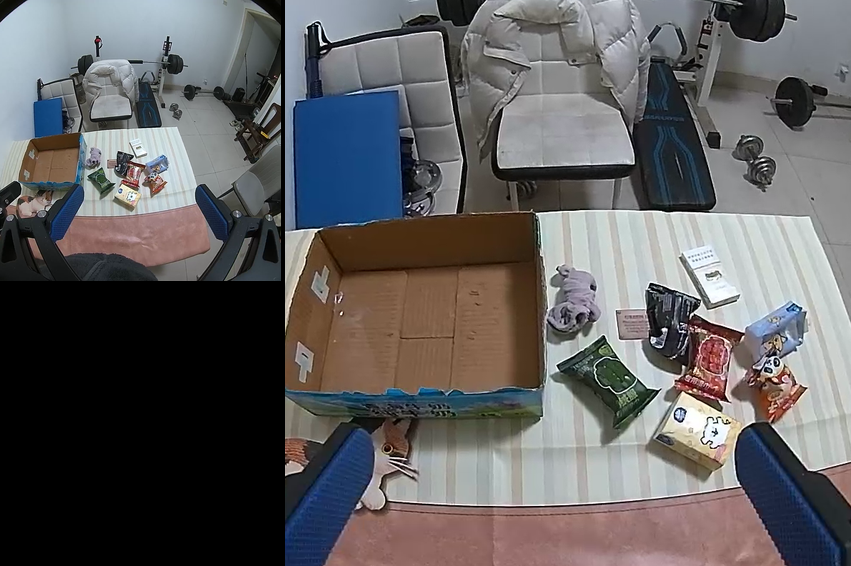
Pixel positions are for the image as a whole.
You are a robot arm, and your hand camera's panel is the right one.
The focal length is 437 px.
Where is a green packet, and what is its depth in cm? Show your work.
Position in the image: (608, 381)
Endpoints: (578, 352), (639, 414)
Size in the image = √((639 − 578)² + (414 − 352)²) = 87 px
Real size ≈ 11.2 cm
Depth = focal length × real size ÷ size in the image = 437 × 11.2 ÷ 87 = 56.3 cm
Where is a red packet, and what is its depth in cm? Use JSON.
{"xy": [708, 361], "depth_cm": 56.7}
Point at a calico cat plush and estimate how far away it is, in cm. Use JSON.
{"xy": [383, 454], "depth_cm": 49.1}
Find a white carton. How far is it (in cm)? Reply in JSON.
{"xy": [708, 277], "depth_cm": 65.1}
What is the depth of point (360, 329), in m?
0.582
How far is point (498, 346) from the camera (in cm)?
57.6
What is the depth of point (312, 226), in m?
0.938
